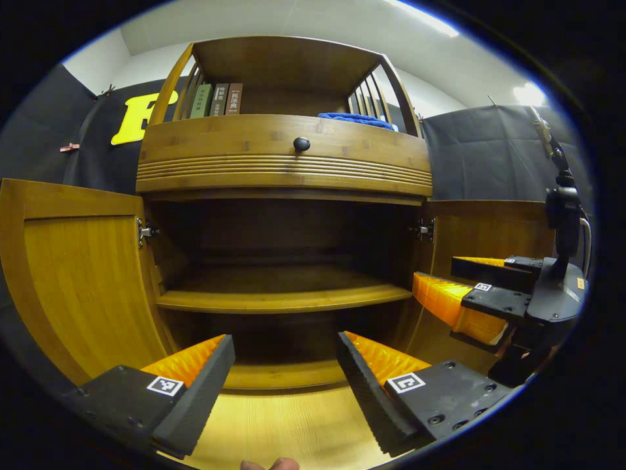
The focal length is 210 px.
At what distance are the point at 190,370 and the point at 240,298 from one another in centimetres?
32.8

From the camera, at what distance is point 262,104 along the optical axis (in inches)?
23.99

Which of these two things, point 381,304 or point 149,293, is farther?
point 381,304

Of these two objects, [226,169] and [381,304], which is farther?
[381,304]

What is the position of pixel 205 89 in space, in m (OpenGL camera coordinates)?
(-0.294, 0.505, -0.417)

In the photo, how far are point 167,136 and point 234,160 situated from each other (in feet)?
0.451

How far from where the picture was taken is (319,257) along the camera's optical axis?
0.754 m

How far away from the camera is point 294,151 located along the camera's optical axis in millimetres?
305

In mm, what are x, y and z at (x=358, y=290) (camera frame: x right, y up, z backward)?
(108, -141, -455)

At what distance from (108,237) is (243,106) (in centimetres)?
68.5

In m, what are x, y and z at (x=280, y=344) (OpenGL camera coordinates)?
(-0.097, -0.427, -0.616)

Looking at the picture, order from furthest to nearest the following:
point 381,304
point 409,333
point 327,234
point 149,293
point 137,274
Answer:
point 327,234
point 381,304
point 409,333
point 149,293
point 137,274

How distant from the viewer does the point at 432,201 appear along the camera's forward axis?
35.6 cm

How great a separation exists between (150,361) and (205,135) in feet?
1.472

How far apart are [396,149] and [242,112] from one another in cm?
56.2

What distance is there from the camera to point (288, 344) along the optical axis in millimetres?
623

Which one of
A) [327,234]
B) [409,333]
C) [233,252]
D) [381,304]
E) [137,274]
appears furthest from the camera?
[327,234]

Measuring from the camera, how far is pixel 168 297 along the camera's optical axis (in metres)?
0.337

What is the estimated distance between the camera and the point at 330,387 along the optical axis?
481mm

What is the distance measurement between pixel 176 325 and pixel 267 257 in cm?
39.7

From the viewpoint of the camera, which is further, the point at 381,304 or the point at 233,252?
the point at 233,252

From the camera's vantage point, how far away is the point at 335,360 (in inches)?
21.16

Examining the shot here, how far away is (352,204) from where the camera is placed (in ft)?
2.548
